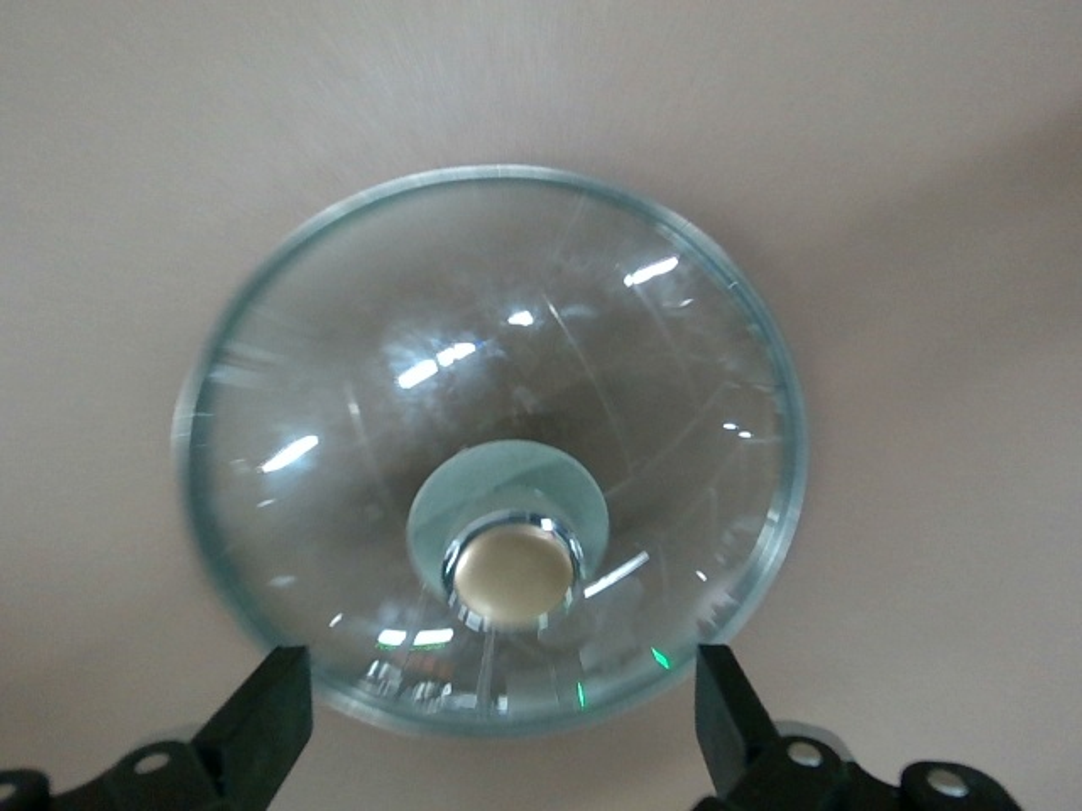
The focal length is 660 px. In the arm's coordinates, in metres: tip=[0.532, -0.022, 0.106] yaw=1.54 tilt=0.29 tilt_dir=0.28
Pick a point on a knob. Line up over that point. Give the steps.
Knob: pixel (513, 571)
Where the gripper would land: (499, 545)
Gap right in the image ≈ 0.004 m
Gap up in the image ≈ -0.011 m
Image right, in the arm's axes = (cos(yaw), sin(yaw)) = (cos(1.54), sin(1.54)) = (0.031, 1.000)
Image up, in the arm's axes = (-sin(yaw), cos(yaw)) = (-1.000, 0.031)
Move = gap right * image right + gap up * image up = 0.004 * (0.031, 1.000) + (-0.011) * (-1.000, 0.031) = (0.011, 0.004) m
Goal = tip + move = (0.532, -0.022) + (0.011, 0.004) = (0.543, -0.018) m
Length of the move = sqrt(0.011^2 + 0.004^2) = 0.012 m
Lined up before moving (within 0.02 m)? 0.012 < 0.02, so yes
